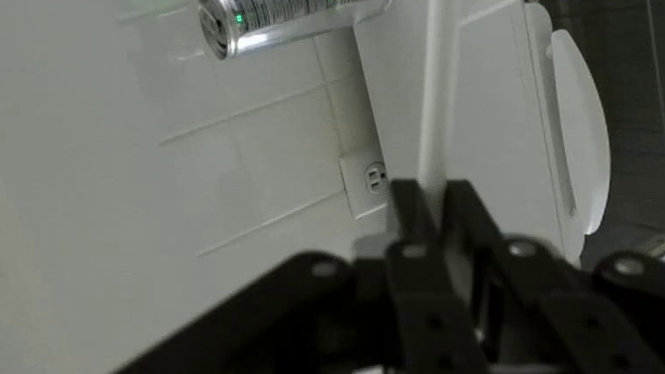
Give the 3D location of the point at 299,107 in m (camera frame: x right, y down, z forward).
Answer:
(-0.034, -0.080, 0.645)

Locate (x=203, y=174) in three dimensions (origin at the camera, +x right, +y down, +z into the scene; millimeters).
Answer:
(-122, -12, 608)

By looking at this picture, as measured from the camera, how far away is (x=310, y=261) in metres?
0.122

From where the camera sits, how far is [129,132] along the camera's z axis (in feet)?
1.872

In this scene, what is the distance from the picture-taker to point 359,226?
0.695 m

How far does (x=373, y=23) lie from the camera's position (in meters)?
0.588

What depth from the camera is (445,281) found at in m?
0.118

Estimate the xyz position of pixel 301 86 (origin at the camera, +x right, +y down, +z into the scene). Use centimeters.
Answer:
(-3.2, -10.1, 64.3)

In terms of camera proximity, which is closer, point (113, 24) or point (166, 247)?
point (113, 24)

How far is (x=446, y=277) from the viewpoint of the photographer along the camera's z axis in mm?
119

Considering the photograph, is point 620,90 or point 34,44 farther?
point 620,90

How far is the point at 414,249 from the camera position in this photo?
128mm

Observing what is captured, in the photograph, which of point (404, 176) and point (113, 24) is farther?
point (404, 176)

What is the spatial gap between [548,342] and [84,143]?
521mm

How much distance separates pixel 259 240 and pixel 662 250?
0.361 meters

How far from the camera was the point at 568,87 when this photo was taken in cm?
43.3

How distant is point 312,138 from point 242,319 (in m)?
0.554

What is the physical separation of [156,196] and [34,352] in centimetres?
16.8

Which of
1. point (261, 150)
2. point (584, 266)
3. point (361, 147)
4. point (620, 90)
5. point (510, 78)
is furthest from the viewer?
point (361, 147)

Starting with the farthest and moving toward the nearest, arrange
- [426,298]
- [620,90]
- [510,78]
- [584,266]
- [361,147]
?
[361,147] > [620,90] > [584,266] > [510,78] > [426,298]

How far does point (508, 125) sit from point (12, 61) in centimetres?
40.2

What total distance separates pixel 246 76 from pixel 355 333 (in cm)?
51.6

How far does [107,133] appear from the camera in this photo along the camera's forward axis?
56.2 centimetres
